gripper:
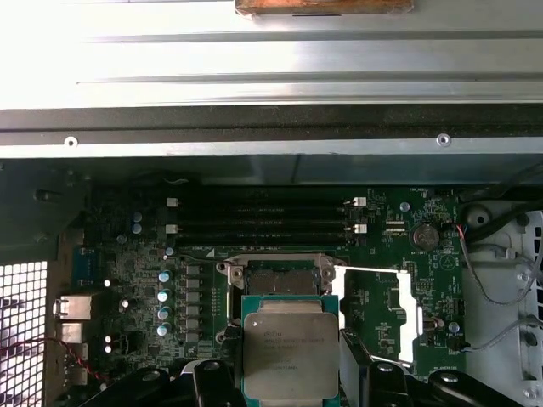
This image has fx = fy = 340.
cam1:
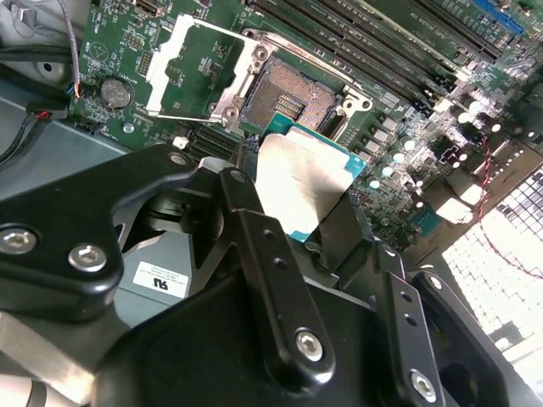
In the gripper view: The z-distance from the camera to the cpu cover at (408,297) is 0.215 meters.
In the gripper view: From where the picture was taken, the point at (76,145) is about 0.124 meters away.
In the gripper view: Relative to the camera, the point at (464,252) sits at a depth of 0.247 meters.
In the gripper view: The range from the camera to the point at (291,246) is 0.266 meters.
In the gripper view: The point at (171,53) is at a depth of 0.301 meters.
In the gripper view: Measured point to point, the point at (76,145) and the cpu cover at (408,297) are 0.202 meters apart.
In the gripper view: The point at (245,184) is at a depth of 0.270 meters.
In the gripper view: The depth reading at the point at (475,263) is 0.280 meters.
